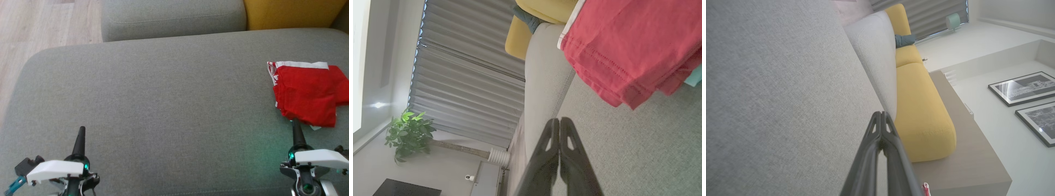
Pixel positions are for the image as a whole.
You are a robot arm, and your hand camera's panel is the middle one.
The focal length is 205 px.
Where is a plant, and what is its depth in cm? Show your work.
Position in the image: (409, 133)
Edges: (403, 161), (414, 114)
Apparent span = sqrt((414 - 403)^2 + (161 - 114)^2) = 48 px
True span ≈ 74.3 cm
Depth = focal length * true span / apparent span = 205 * 74.3 / 48 = 317.3 cm
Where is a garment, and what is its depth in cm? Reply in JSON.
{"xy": [665, 12], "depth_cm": 13.5}
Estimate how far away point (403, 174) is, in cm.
285.8
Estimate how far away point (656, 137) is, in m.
0.174
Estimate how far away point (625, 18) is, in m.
0.161
